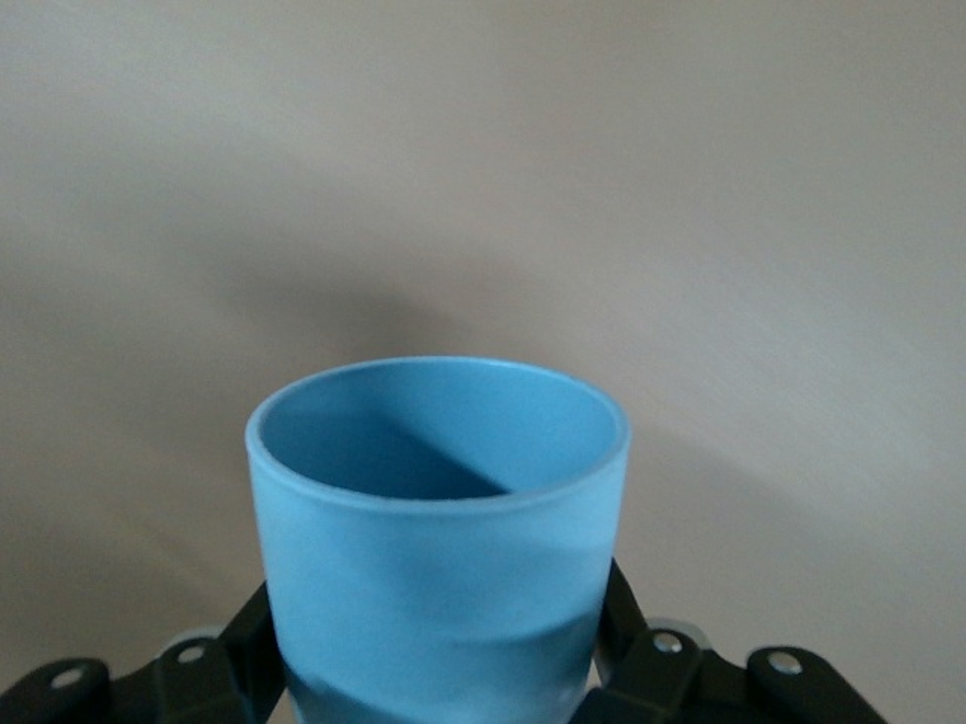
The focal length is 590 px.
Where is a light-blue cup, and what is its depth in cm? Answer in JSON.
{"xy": [447, 595], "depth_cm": 9.9}
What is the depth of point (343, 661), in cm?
10.6
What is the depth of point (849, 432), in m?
0.233
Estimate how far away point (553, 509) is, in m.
0.099
